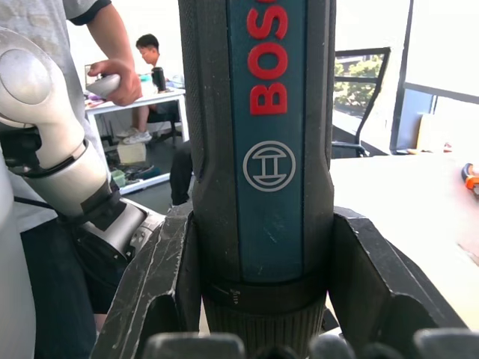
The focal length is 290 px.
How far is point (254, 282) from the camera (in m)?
0.075
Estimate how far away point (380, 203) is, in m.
0.501
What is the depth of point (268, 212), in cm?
6.9
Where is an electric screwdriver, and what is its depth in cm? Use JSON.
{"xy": [258, 56], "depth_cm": 6.0}
